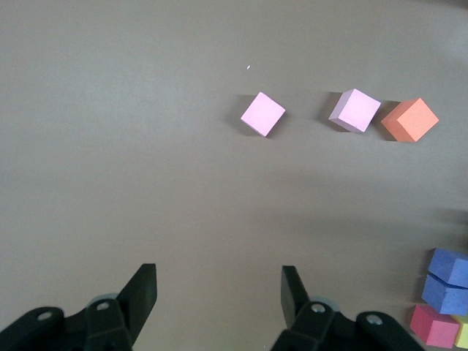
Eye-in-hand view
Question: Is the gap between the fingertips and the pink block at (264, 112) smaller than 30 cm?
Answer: no

